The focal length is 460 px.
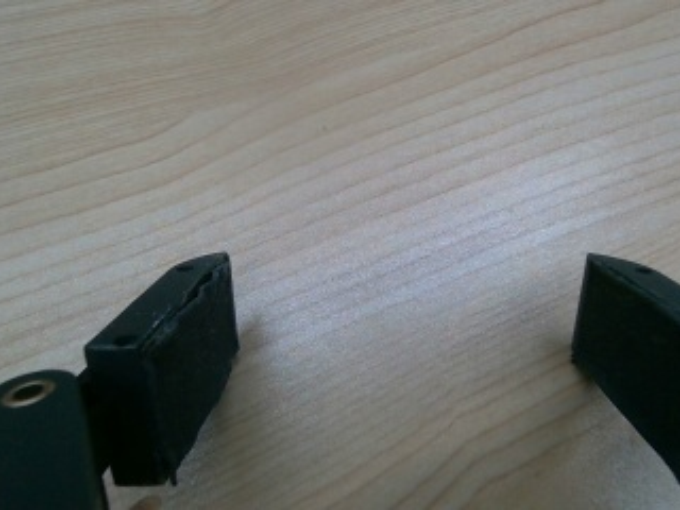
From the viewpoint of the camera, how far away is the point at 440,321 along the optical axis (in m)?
0.11

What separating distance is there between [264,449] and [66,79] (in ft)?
0.43

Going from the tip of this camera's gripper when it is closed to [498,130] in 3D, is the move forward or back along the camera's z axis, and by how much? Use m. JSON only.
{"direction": "forward", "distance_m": 0.021}

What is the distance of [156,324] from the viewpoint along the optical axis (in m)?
0.07

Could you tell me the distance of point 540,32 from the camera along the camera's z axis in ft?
0.51

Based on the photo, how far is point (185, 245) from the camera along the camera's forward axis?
0.392 feet

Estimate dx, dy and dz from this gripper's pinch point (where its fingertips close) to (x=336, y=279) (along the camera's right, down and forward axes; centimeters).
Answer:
(-1.5, -0.2, 0.0)

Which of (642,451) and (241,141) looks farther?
(241,141)

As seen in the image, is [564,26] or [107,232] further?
[564,26]

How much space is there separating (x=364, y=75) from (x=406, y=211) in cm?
5.3

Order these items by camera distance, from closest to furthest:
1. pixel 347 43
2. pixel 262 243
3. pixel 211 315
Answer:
pixel 211 315
pixel 262 243
pixel 347 43

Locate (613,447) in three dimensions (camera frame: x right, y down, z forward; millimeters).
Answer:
(56, 40, 92)

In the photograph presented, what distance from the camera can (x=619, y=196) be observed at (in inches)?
4.77

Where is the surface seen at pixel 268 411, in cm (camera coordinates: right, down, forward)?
(-1.5, 3.3, 9.9)

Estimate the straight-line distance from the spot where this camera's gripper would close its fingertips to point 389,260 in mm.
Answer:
7

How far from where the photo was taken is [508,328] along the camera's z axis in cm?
10.5

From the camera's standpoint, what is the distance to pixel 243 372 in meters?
0.10

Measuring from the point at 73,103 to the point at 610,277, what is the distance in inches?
6.10

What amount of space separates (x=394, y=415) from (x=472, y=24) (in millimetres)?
133

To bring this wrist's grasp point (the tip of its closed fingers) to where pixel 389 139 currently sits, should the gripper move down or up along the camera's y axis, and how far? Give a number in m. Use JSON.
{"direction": "up", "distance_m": 0.041}

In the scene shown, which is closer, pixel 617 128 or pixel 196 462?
pixel 196 462

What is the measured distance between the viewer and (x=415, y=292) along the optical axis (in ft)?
0.36

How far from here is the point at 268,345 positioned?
0.11 m

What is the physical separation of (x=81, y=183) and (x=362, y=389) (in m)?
0.10

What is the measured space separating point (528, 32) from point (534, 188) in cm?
6.6

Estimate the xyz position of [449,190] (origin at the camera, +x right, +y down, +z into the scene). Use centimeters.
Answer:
(3.0, -1.8, 12.4)

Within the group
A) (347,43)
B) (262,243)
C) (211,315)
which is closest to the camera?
(211,315)
